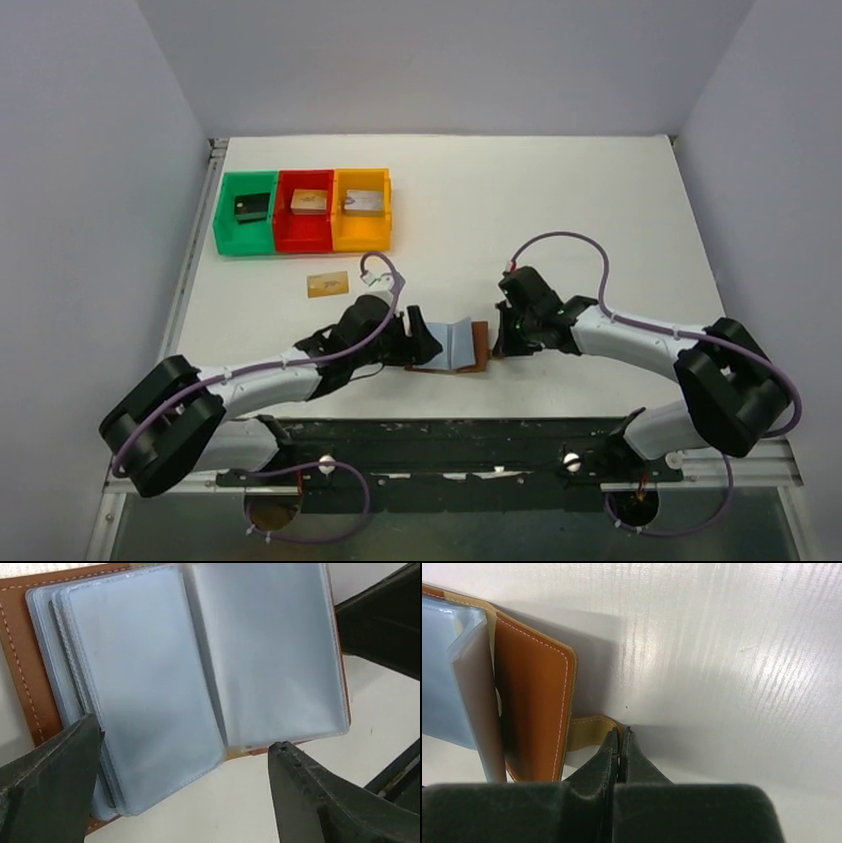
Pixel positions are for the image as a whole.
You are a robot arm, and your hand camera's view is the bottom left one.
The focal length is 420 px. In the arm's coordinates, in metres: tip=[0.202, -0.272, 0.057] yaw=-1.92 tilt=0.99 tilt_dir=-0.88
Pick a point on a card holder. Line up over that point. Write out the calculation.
Card holder: at (177, 673)
Going straight down, the gripper lands at: (144, 741)
Gap right in the image ≈ 0.016 m
Gap up in the image ≈ 0.028 m
Image right, in the arm's axes = (cos(yaw), sin(yaw)) = (cos(-1.92), sin(-1.92)) = (-0.342, -0.940)
Image up, in the arm's axes = (-sin(yaw), cos(yaw)) = (0.940, -0.342)
Move = gap right × image right + gap up × image up = 0.016 × (-0.342, -0.940) + 0.028 × (0.940, -0.342) = (0.021, -0.025) m
New position = tip + move = (0.202, -0.272) + (0.021, -0.025) = (0.223, -0.297) m
Length of the move = √(0.021² + (-0.025)²) = 0.033 m
Lined up before moving (within 0.02 m)? 0.033 ≥ 0.02, so no
